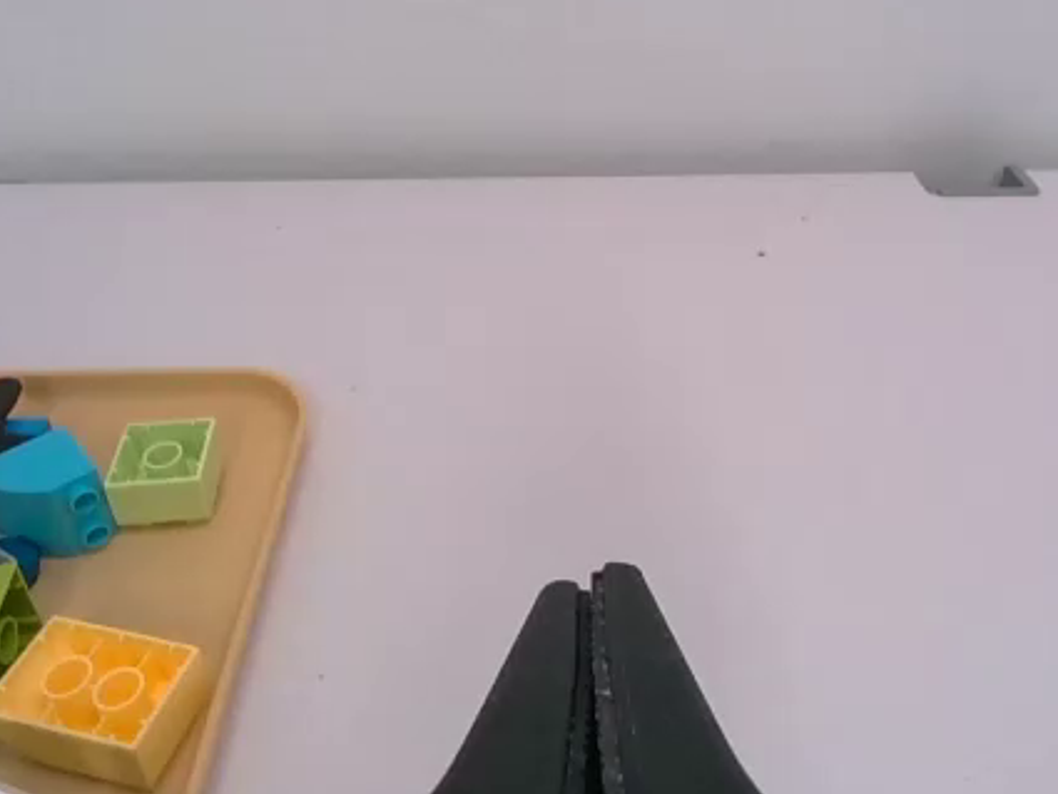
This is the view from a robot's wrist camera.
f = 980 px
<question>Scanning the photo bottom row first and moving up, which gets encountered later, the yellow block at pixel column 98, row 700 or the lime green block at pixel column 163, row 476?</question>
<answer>the lime green block</answer>
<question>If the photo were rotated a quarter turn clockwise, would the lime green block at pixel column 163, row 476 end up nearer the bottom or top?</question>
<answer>top</answer>
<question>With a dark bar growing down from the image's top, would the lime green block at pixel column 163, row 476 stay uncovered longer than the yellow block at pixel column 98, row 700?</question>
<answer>no</answer>
